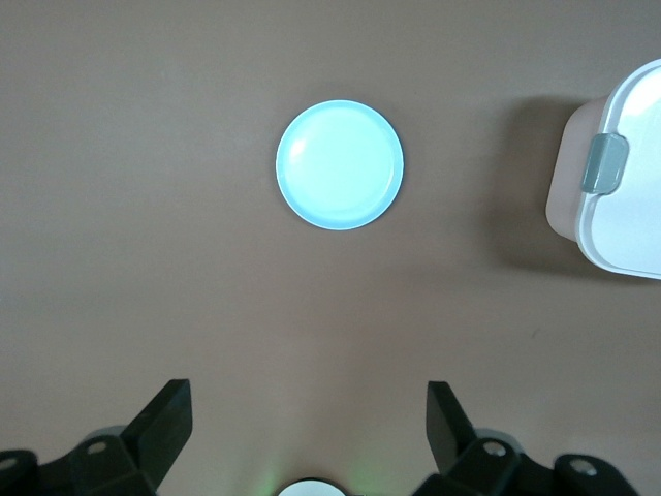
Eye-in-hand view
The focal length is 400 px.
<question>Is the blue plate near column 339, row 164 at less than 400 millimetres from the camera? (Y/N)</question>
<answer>N</answer>
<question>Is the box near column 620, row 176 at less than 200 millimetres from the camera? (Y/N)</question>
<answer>N</answer>
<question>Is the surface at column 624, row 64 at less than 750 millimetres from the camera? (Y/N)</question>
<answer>Y</answer>
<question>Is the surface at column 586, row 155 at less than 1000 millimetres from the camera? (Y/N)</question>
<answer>Y</answer>
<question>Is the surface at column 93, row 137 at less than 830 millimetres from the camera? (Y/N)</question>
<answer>Y</answer>
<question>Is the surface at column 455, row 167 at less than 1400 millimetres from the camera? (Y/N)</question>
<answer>Y</answer>
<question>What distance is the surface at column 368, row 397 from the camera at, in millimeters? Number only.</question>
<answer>677</answer>
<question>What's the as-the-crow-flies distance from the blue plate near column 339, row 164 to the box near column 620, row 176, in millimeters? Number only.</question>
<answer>348</answer>
